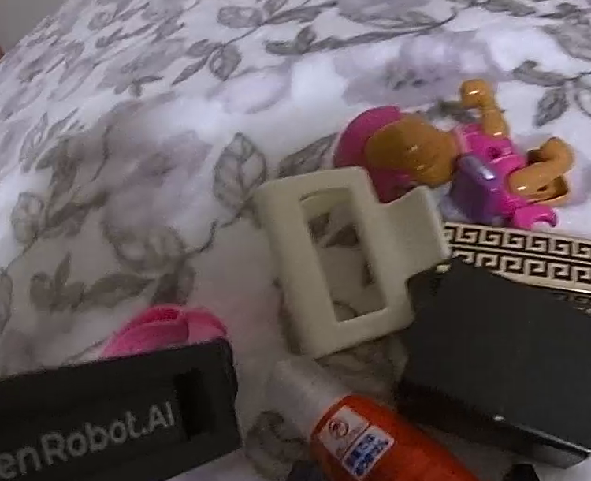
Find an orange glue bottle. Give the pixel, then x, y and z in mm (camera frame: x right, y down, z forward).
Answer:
(407,473), at (26, 56, 105)

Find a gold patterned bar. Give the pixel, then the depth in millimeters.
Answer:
(565, 272), 126 millimeters

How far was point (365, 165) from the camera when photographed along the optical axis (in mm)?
152

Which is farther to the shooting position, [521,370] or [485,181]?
[485,181]

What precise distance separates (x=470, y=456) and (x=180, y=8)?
0.39m

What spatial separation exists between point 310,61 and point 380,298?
142mm

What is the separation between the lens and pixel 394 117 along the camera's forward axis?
0.15 m

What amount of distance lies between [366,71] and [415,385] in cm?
16.5

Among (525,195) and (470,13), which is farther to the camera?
(470,13)

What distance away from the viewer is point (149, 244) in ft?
0.68

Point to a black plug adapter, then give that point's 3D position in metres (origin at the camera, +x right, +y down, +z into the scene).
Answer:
(509, 379), at (0.050, 0.032, 0.103)

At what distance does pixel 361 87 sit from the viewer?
224 mm

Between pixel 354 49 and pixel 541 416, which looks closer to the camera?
pixel 541 416

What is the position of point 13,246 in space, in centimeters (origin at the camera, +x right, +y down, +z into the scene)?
(-16.6, -0.6, 25.0)

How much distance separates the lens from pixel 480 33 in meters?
0.21

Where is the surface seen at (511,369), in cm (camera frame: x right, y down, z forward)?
(5.1, 3.0, 10.4)

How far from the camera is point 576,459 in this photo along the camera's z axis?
0.09 meters

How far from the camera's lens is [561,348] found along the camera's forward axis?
0.339 feet

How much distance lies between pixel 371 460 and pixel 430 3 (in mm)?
260

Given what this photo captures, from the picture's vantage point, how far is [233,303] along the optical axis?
0.17 meters
